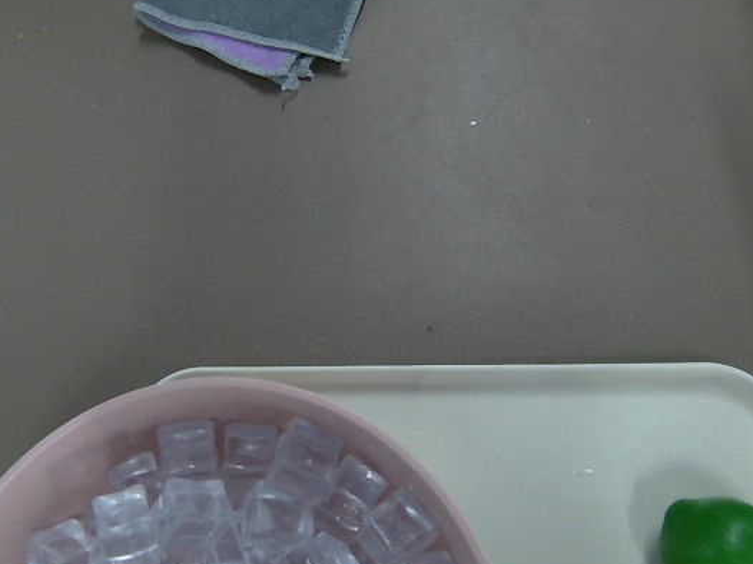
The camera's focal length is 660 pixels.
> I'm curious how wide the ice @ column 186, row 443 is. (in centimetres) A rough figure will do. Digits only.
2
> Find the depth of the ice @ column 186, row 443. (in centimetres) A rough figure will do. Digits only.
27
